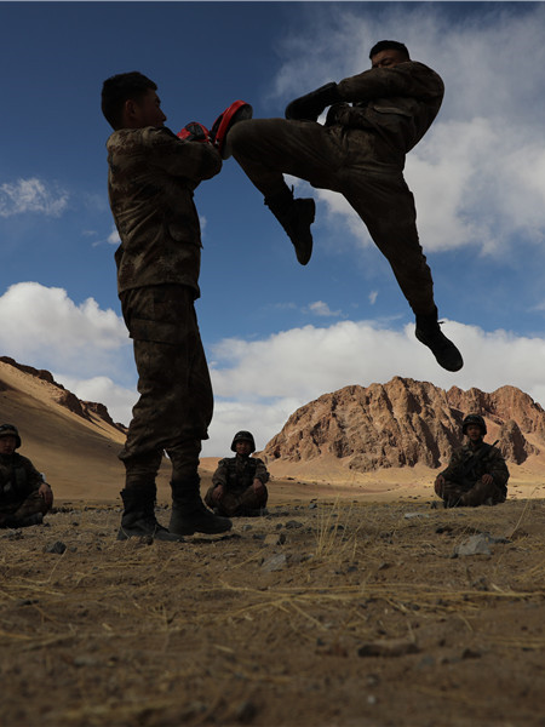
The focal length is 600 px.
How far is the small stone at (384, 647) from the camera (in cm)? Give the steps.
Edge pixels: (357, 650), (418, 646)
Physical size ≈ 15.5 cm
Size in pixels = sqrt((418 - 357)^2 + (650 - 646)^2) = 61 px
Distance from the camera = focal length * physical size / size in pixels = 600 * 15.5 / 61 = 152.5 cm
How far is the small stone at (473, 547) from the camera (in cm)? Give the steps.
Edge pixels: (456, 546), (491, 544)
Physical size ≈ 16.2 cm
Size in pixels = sqrt((491 - 456)^2 + (546 - 544)^2) = 35 px
Distance from the camera = focal length * physical size / size in pixels = 600 * 16.2 / 35 = 277.7 cm
